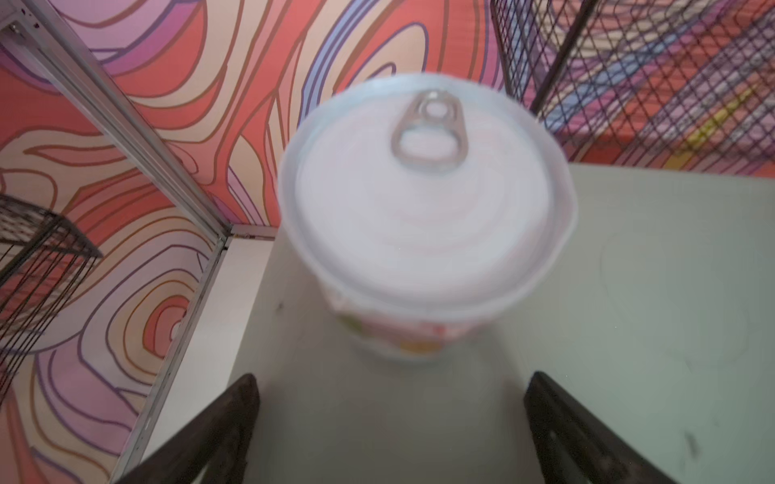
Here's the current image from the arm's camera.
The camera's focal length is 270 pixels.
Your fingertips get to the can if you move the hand 0.4 inches to the right, 2.5 inches up and 0.1 inches forward.
